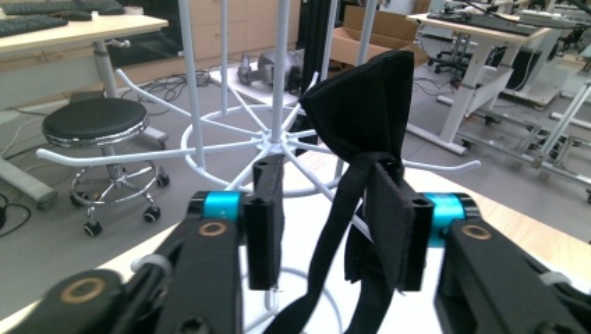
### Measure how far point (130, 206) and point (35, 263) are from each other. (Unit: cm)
Just about 35 centimeters.

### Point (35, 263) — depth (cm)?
The depth is 102 centimeters.

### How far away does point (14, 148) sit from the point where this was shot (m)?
About 1.54 meters.

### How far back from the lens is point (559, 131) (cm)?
160 centimeters.

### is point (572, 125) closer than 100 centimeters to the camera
no

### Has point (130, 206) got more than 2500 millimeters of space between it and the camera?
no

